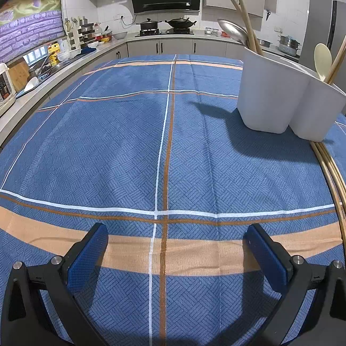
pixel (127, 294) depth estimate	8.3 cm.
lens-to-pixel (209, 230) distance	11.1 cm.
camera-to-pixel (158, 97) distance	22.9 cm.
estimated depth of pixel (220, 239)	10.7 cm.
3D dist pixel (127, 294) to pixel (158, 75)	35.3 cm.
